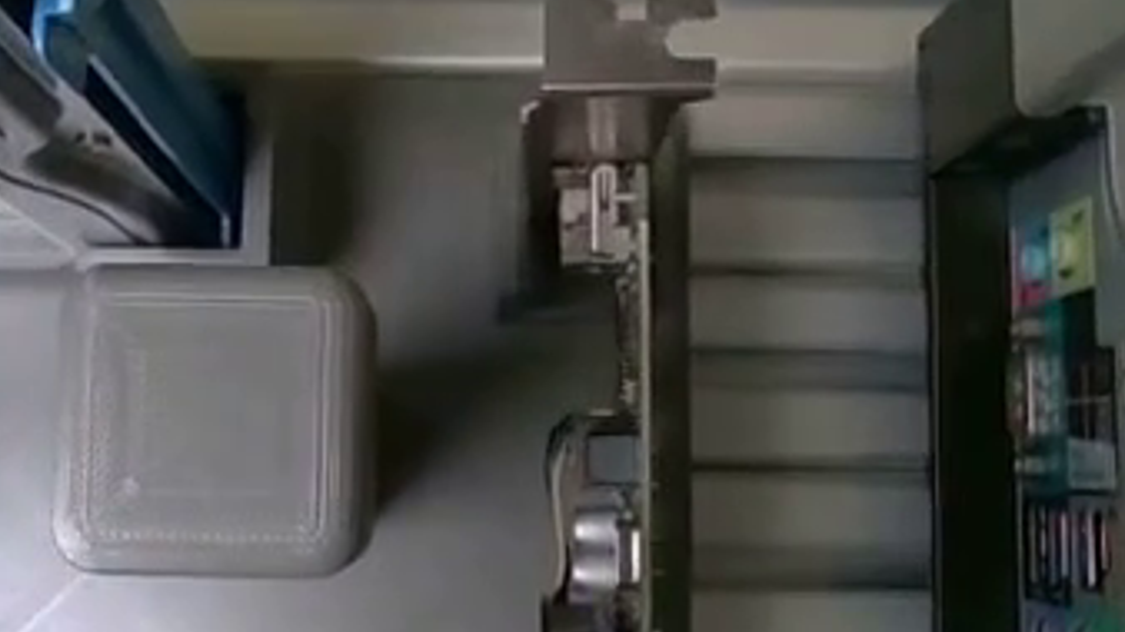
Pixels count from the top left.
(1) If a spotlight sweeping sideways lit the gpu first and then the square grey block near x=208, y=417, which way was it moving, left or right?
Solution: left
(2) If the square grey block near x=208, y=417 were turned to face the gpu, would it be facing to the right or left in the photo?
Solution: right
